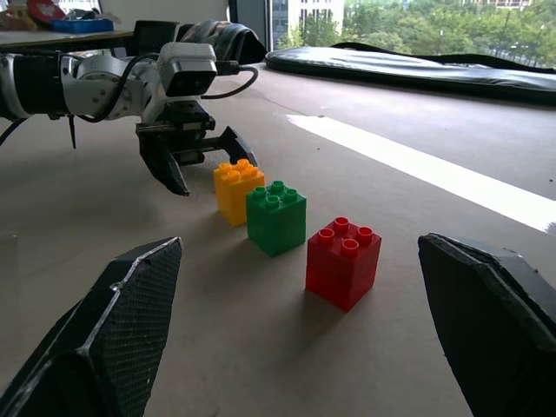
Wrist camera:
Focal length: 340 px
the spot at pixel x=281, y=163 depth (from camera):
37 cm
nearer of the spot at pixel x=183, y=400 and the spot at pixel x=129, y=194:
the spot at pixel x=183, y=400
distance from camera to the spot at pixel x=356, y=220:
28 cm
